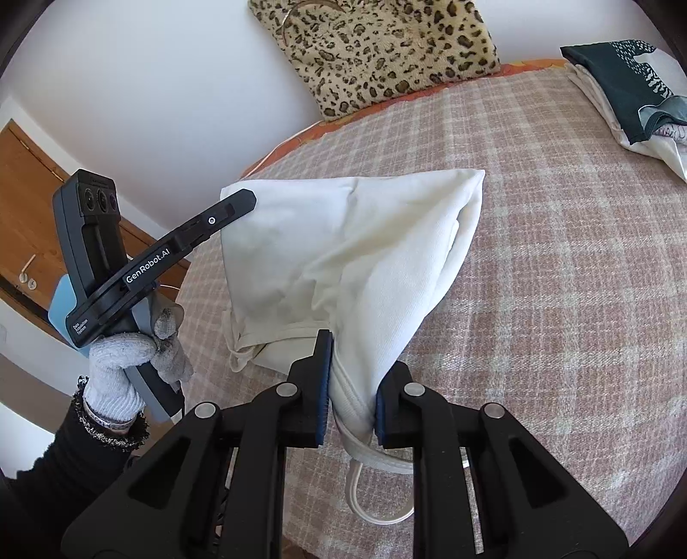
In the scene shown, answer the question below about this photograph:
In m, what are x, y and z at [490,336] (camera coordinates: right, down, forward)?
(0.100, 0.043, 0.159)

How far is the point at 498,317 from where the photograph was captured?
0.161 m

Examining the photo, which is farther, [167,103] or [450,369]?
[167,103]

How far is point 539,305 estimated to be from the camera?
14.5 cm

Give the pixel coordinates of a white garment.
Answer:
(351, 249)

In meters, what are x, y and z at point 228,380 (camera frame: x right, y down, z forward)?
(-0.152, 0.139, 0.301)

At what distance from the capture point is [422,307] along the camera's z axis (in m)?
0.106

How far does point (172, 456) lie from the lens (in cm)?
4.7

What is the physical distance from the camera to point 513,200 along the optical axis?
0.620 ft

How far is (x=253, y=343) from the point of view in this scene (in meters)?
0.227

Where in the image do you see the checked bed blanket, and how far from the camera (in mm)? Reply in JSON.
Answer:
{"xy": [558, 257], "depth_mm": 147}

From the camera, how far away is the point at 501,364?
0.477 ft

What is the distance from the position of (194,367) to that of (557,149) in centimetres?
56.6

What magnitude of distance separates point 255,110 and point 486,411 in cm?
75.5

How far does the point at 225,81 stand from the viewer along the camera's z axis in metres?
0.496

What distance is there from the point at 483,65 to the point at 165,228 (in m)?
1.958

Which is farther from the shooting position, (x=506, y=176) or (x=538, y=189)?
(x=506, y=176)

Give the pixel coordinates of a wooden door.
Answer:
(25, 207)

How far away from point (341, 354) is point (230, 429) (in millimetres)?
51

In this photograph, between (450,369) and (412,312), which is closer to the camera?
(412,312)

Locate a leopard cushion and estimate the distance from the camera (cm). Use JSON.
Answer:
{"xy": [377, 51], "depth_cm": 33.2}
